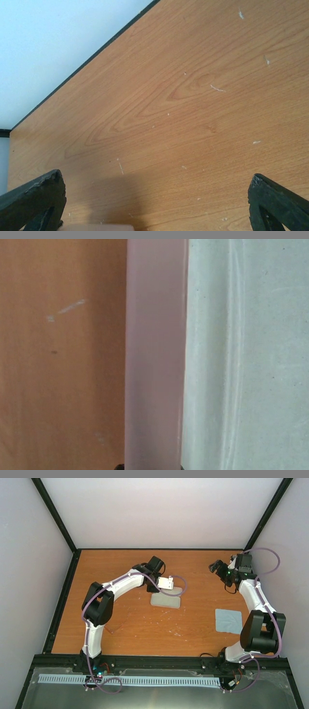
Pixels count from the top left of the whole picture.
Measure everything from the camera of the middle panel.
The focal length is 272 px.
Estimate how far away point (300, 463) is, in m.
0.128
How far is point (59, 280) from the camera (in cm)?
18.0
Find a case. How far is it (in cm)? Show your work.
Location: (153, 353)
Edge pixels: (125, 380), (184, 381)
Span in the image = √((184 − 125)² + (381 − 380)²) = 59 px
Physical span ≈ 1.4 cm
Distance from the camera = focal length × physical span / span in the image = 272 × 1.4 / 59 = 6.5 cm
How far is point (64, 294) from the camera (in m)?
0.181
